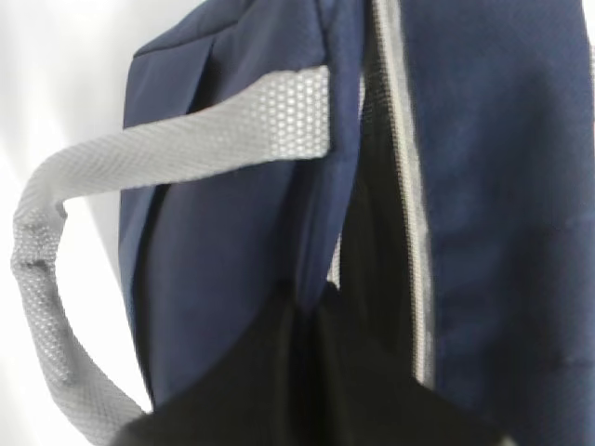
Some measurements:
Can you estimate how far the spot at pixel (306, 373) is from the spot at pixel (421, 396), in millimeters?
Around 38 millimeters, point to point.

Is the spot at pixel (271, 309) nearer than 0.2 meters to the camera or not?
Yes.

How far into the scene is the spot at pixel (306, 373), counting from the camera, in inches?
The spot at pixel (306, 373) sits about 4.0 inches away.

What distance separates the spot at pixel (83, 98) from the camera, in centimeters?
Looks like 27.6 centimeters.

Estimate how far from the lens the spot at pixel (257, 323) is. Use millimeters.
Around 93 millimeters.

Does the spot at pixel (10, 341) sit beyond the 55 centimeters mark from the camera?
No.

